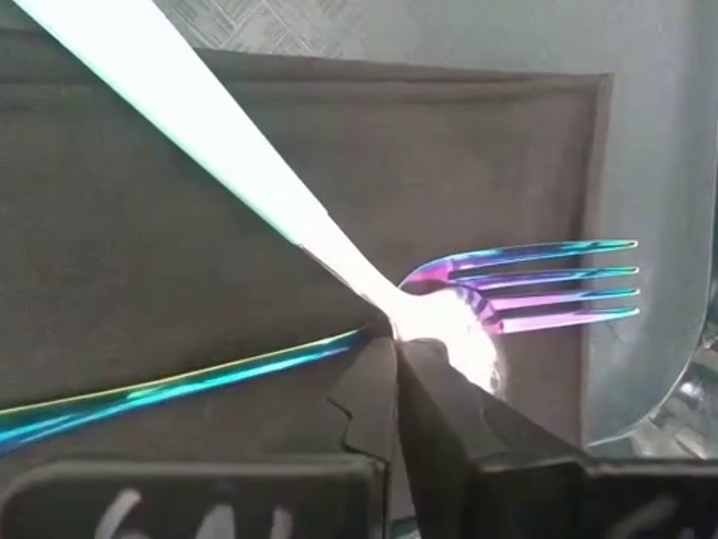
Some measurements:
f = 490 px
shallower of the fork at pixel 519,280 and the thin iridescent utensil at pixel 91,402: the thin iridescent utensil
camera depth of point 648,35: 14.7 cm
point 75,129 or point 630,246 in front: point 75,129
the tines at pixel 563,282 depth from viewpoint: 14.6 cm
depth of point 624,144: 14.9 cm
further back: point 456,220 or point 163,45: point 456,220
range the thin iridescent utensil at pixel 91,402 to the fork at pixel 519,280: 11.3 cm
